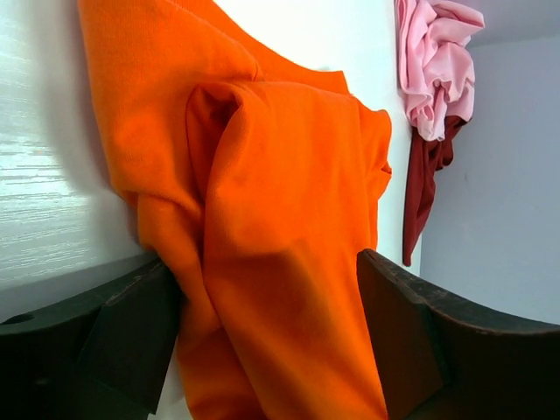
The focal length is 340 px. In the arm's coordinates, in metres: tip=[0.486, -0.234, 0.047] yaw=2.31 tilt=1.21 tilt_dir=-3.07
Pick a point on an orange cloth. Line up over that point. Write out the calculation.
Orange cloth: pixel (248, 161)
Where the gripper would land: (269, 252)
Offset right in the image ≈ -0.024 m
Offset up in the image ≈ 0.036 m
Image right, in the arm's axes = (cos(yaw), sin(yaw)) = (cos(2.31), sin(2.31)) = (-0.674, 0.739)
Image up, in the arm's axes = (-sin(yaw), cos(yaw)) = (-0.739, -0.674)
Move = offset right × image right + offset up × image up = -0.024 × (-0.674, 0.739) + 0.036 × (-0.739, -0.674) = (-0.010, -0.042) m
New position = tip + move = (0.486, -0.234) + (-0.010, -0.042) = (0.476, -0.276) m
Length of the move = √((-0.010)² + (-0.042)²) = 0.043 m
Lined up to begin with (within 0.02 m)? 0.043 ≥ 0.02, so no
